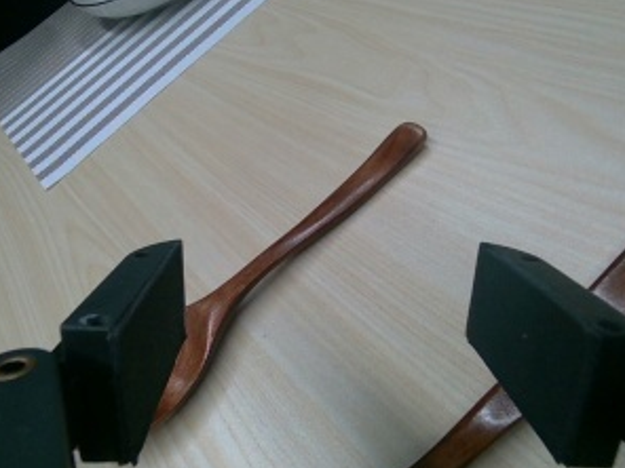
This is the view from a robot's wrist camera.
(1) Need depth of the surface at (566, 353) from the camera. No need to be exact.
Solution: 0.07 meters.
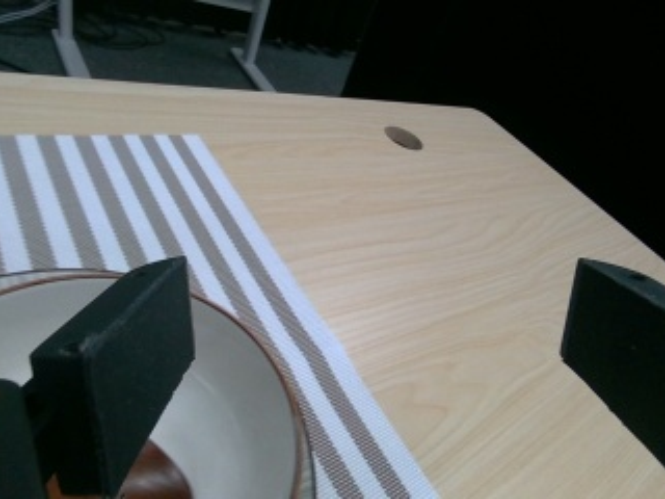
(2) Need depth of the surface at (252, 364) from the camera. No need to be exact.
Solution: 0.16 meters.
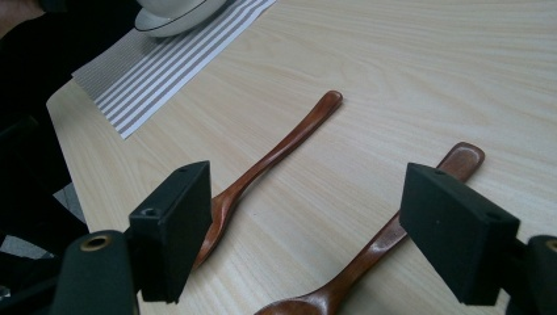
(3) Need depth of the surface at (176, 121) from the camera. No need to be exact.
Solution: 0.29 meters.
